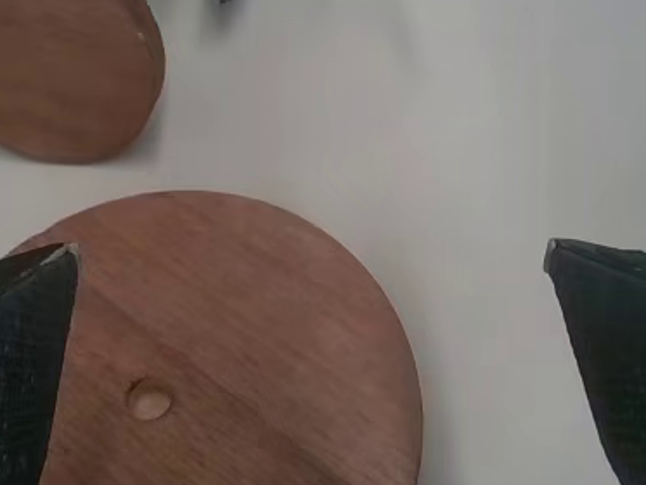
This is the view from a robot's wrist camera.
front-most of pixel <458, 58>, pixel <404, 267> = pixel <404, 267>
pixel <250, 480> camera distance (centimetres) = 16.4
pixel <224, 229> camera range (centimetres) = 20.7
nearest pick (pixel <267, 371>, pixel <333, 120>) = pixel <267, 371>
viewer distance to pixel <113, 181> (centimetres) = 23.4
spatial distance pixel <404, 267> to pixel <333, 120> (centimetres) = 6.6
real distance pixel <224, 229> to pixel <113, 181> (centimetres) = 5.4
